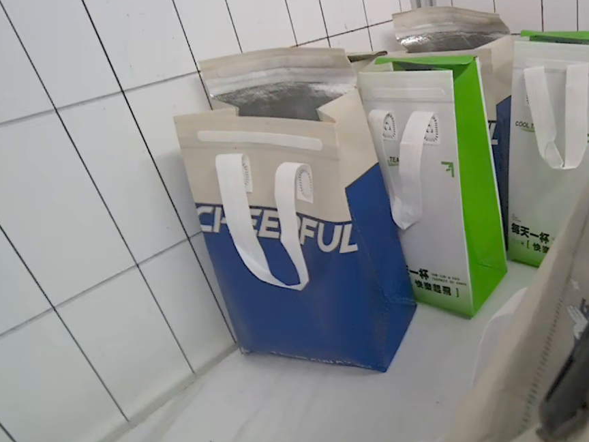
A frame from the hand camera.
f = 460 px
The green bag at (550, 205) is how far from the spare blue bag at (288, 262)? 32.1 cm
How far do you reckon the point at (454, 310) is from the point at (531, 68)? 28.2 cm
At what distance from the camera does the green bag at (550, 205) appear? 50.9 cm
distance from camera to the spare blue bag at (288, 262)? 48.0 cm
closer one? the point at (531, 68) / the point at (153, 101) the point at (531, 68)
